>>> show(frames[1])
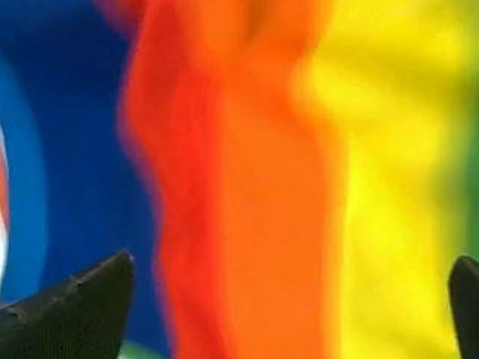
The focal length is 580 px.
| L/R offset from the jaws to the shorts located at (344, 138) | 1.9 cm right |
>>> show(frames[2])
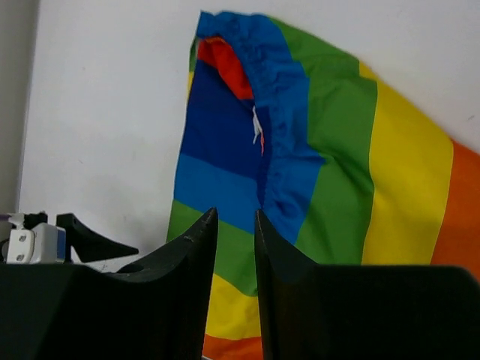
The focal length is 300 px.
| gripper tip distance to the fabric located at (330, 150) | 17.6 cm |
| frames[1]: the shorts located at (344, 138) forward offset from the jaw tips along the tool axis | 10.6 cm |
